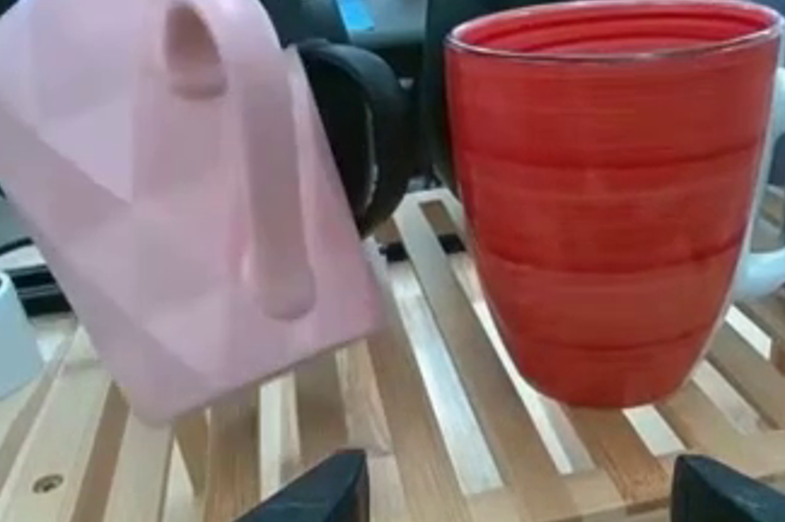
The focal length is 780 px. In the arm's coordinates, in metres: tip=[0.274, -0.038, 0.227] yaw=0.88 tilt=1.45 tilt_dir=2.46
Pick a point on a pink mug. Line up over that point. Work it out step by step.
Pink mug: at (165, 180)
Going straight down, the gripper lands: below the picture
Error right in the picture ≈ -0.075 m
Error up in the picture ≈ 0.088 m
Picture right, in the arm's axes = (cos(yaw), sin(yaw)) = (cos(0.88), sin(0.88)) = (0.637, 0.771)
Picture up, in the arm's axes = (-sin(yaw), cos(yaw)) = (-0.771, 0.637)
Move = error right × picture right + error up × picture up = -0.075 × (0.637, 0.771) + 0.088 × (-0.771, 0.637) = (-0.116, -0.002) m
Target = tip + move = (0.274, -0.038) + (-0.116, -0.002) = (0.158, -0.040) m
Length of the move = √((-0.116)² + (-0.002)²) = 0.116 m
Already lined up (within 0.02 m)? 0.116 ≥ 0.02, so no
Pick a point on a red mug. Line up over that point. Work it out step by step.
Red mug: at (612, 194)
Going straight down, the gripper lands: below the picture
Error right in the picture ≈ 0.029 m
Error up in the picture ≈ 0.100 m
Picture right, in the arm's axes = (cos(yaw), sin(yaw)) = (cos(0.88), sin(0.88)) = (0.637, 0.771)
Picture up, in the arm's axes = (-sin(yaw), cos(yaw)) = (-0.771, 0.637)
Move = error right × picture right + error up × picture up = 0.029 × (0.637, 0.771) + 0.100 × (-0.771, 0.637) = (-0.059, 0.086) m
Target = tip + move = (0.274, -0.038) + (-0.059, 0.086) = (0.215, 0.048) m
Length of the move = √((-0.059)² + 0.086²) = 0.104 m
Already lined up (within 0.02 m)? 0.104 ≥ 0.02, so no
